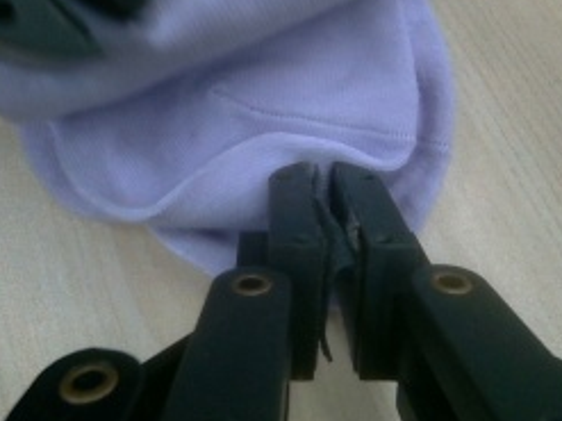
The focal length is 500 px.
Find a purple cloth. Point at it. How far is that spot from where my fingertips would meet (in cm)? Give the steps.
Where the fingertips would meet: at (313, 199), depth ~ 11.2 cm
Purple cloth: at (306, 92), depth ~ 10.0 cm
Ahead = object depth - fingertip depth = 10.0 - 11.2 = -1.2 cm
Right of the fingertips ~ -0.2 cm
Down from the fingertips ~ -2.2 cm
Straight-line distance = sqrt(ahead**2 + right**2 + down**2) = sqrt((-1.2)**2 + (-0.2)**2 + (-2.2)**2) = 2.5 cm
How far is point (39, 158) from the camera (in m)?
0.119
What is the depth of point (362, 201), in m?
0.077
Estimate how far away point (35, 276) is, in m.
0.116
